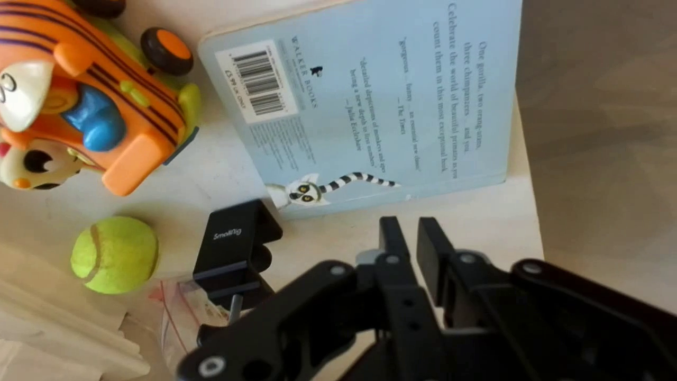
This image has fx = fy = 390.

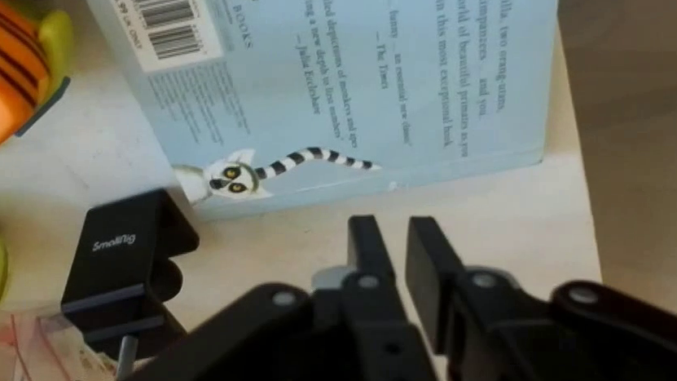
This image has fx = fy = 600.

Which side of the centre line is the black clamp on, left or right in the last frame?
left
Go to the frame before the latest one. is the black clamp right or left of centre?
left
